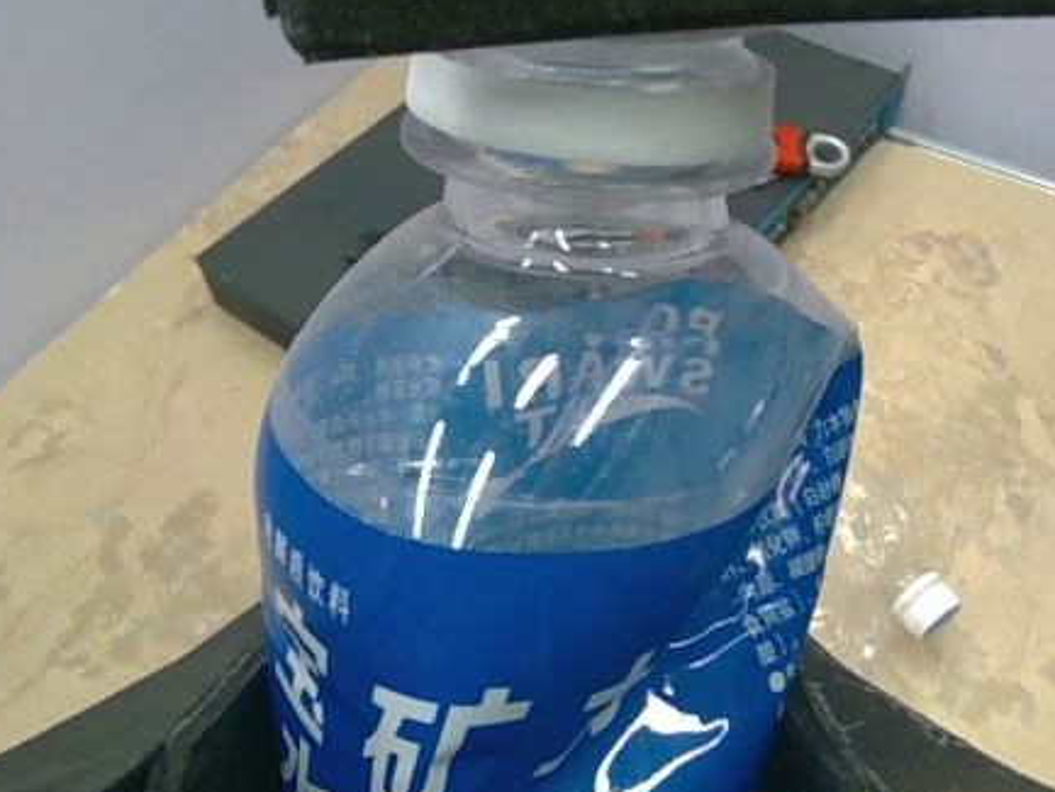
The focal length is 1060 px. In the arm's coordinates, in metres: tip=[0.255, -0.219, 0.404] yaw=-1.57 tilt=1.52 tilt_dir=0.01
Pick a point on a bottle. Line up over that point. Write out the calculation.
Bottle: at (554, 444)
Spot straight below the gripper: (534, 597)
Error right in the picture ≈ 0.009 m
Error up in the picture ≈ -0.023 m (measured in the arm's xy plane; from this camera angle, the point appears above the landing spot)
Picture right, in the arm's axes = (cos(yaw), sin(yaw)) = (cos(-1.57), sin(-1.57)) = (0.001, -1.000)
Picture up, in the arm's axes = (-sin(yaw), cos(yaw)) = (1.000, 0.001)
Move = error right * picture right + error up * picture up = 0.009 * (0.001, -1.000) + (-0.023) * (1.000, 0.001) = (-0.023, -0.009) m
Target = tip + move = (0.255, -0.219) + (-0.023, -0.009) = (0.232, -0.228) m
Distance to move = sqrt((-0.023)^2 + (-0.009)^2) = 0.025 m
Lined up before moving (within 0.02 m)? 0.025 >= 0.02, so no
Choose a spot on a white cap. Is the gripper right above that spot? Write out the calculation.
White cap: at (927, 603)
Spot straight below the gripper: (534, 597)
Error right in the picture ≈ 0.157 m
Error up in the picture ≈ 0.190 m
Picture right, in the arm's axes = (cos(yaw), sin(yaw)) = (cos(-1.57), sin(-1.57)) = (0.001, -1.000)
Picture up, in the arm's axes = (-sin(yaw), cos(yaw)) = (1.000, 0.001)
Move = error right * picture right + error up * picture up = 0.157 * (0.001, -1.000) + 0.190 * (1.000, 0.001) = (0.190, -0.157) m
Target = tip + move = (0.255, -0.219) + (0.190, -0.157) = (0.445, -0.376) m
Distance to move = sqrt(0.190^2 + (-0.157)^2) = 0.246 m
Lined up (within 0.02 m)? 0.246 >= 0.02, so no
